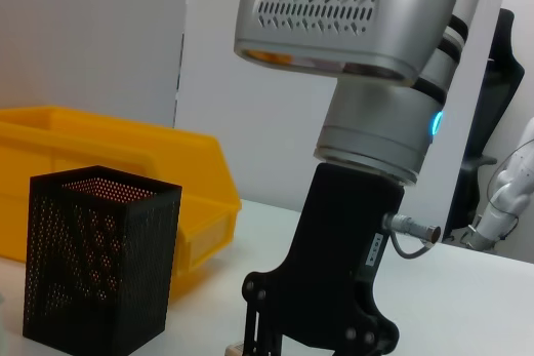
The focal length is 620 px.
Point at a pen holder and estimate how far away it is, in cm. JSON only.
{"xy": [103, 224], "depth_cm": 37.3}
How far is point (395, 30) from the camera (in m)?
0.240
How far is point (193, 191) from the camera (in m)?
0.600
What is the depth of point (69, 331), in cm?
40.4
